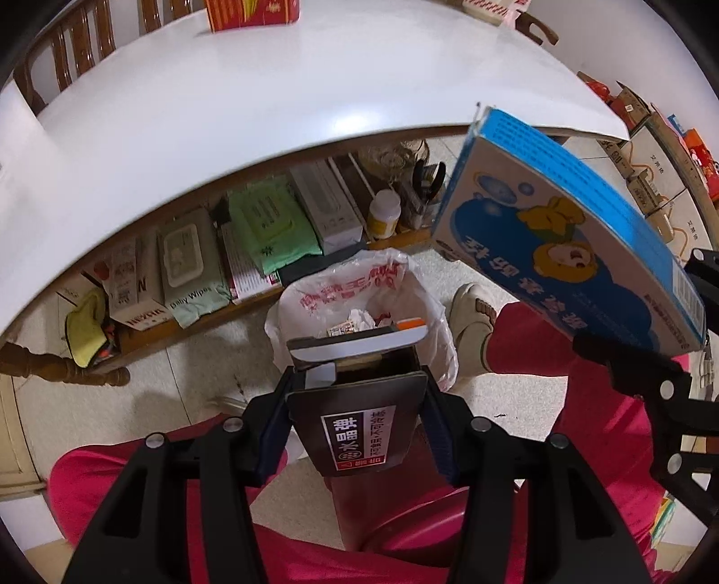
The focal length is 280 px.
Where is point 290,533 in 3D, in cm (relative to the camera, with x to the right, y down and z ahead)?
(-15.7, 55.1, 46.8)

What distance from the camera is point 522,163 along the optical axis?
0.048 metres

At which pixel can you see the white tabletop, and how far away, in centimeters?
(225, 112), 10.2 centimeters

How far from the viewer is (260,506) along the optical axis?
18.97 inches

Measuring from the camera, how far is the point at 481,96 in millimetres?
126

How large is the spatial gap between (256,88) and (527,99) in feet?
0.620

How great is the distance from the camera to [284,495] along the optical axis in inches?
19.55

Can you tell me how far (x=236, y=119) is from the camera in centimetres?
10.1

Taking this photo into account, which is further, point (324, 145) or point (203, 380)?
point (203, 380)

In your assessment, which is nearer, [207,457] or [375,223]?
[207,457]

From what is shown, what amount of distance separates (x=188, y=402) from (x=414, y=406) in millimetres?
623

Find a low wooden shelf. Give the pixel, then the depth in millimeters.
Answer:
(215,315), 408 millimeters

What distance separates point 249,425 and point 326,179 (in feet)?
1.386

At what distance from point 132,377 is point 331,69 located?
76.3 centimetres

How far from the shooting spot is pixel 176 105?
10.4 centimetres

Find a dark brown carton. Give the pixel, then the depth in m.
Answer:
(360, 431), 0.102 m

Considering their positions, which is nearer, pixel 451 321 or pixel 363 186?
pixel 363 186

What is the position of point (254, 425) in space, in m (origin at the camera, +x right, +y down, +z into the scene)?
(-0.033, 0.040, 0.078)

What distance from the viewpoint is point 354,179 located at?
20.14 inches

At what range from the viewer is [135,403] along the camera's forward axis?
0.498 metres
